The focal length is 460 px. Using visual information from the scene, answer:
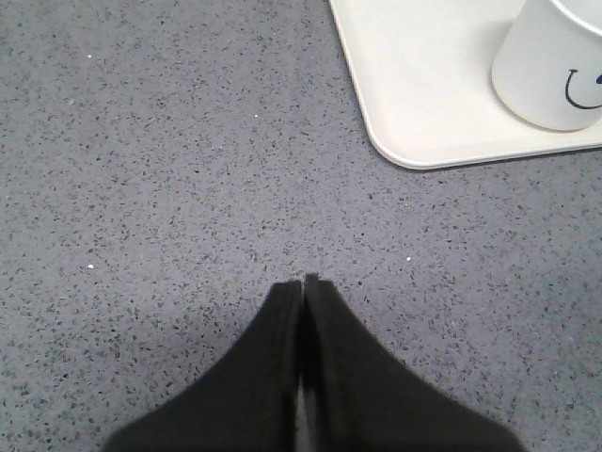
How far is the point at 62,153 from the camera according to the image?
0.301m

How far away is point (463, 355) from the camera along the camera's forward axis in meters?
0.259

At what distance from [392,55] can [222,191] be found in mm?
173

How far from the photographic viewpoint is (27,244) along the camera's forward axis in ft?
0.890

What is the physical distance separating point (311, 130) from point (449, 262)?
0.414 ft

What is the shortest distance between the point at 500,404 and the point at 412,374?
0.213 meters

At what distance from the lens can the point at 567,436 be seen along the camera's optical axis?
0.244 metres

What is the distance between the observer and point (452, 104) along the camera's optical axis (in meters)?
0.340

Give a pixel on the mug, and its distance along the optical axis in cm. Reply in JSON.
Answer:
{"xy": [556, 66], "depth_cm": 28.4}

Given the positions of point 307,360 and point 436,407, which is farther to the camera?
point 307,360

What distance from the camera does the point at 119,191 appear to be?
0.291 meters

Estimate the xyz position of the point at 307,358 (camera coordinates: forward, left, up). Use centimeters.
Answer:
(9.7, -0.1, -3.2)

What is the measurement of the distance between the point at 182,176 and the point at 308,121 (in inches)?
3.75

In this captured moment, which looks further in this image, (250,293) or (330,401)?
(250,293)

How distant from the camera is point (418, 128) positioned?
0.328 metres

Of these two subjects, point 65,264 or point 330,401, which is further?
point 65,264

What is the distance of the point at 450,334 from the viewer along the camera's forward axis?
0.264 metres

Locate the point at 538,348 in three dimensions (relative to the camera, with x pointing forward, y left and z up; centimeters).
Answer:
(26.4, -13.3, -8.0)
